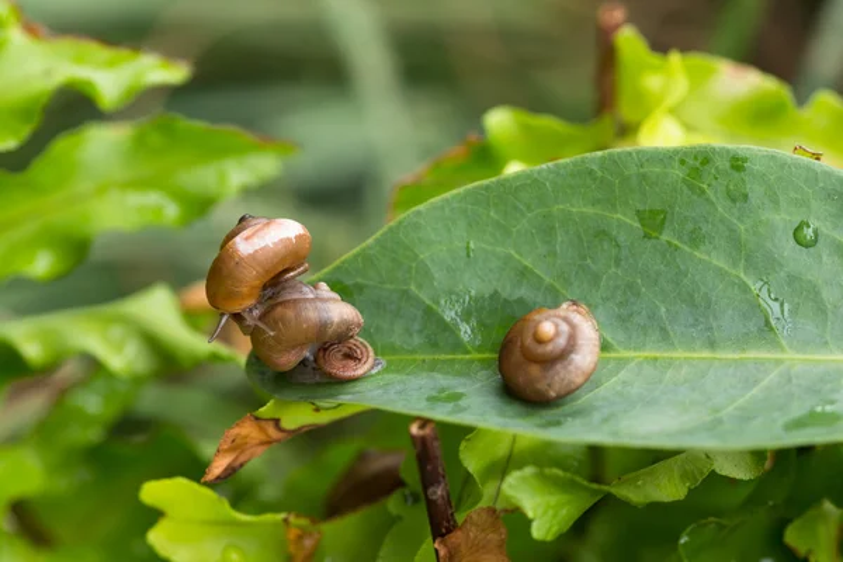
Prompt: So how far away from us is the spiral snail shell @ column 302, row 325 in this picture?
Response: 0.185 m, roughly.

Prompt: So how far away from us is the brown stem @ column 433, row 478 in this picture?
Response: 0.171 m, roughly.

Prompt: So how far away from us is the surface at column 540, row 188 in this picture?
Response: 0.179 m, roughly.

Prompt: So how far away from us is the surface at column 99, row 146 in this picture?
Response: 0.238 m, roughly.

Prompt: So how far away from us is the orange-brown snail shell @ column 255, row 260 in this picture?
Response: 0.187 m, roughly.

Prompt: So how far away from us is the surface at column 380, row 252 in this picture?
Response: 0.184 m, roughly.

